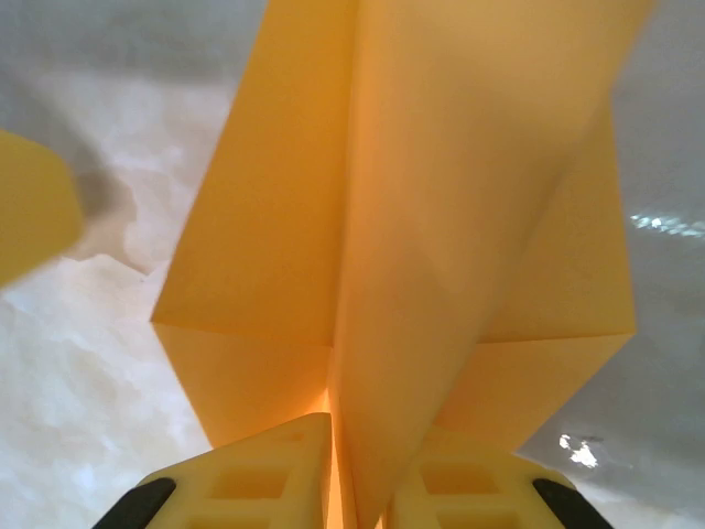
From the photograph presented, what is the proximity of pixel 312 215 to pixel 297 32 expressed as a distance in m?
0.04

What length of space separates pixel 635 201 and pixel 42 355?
174 millimetres

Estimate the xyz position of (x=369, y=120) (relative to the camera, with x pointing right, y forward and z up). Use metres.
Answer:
(0.003, 0.088, 0.030)

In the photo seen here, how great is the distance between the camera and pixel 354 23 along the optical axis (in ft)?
0.28

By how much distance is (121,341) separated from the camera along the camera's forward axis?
0.13 m

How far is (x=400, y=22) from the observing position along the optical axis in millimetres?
80

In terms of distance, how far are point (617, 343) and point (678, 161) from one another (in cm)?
3.4

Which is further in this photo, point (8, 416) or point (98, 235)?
point (8, 416)

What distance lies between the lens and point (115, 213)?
0.385 ft

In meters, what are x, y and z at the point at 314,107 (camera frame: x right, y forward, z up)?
(-0.008, 0.092, 0.034)

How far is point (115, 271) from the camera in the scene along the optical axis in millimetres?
123

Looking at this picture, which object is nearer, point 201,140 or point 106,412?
point 201,140

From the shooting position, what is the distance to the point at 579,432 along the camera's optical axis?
8.8 centimetres

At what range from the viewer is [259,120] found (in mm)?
94

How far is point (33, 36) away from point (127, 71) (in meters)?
0.03

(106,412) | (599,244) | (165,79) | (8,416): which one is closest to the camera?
(599,244)

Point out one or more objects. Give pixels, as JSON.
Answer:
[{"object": "paper", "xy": [441, 165]}]

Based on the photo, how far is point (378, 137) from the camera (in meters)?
0.09
